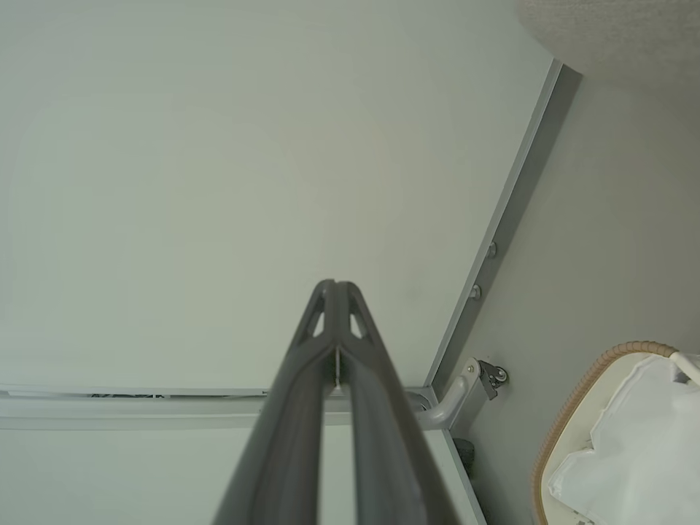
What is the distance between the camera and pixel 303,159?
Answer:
Roughly 605 mm
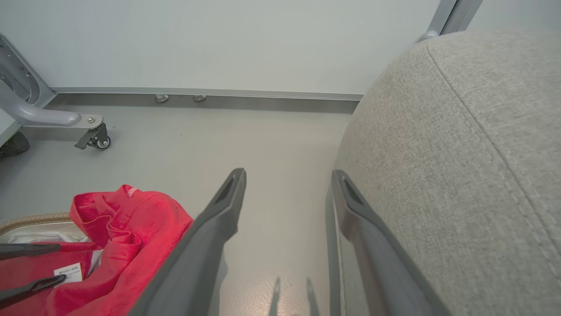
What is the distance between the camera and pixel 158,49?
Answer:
Roughly 483 mm
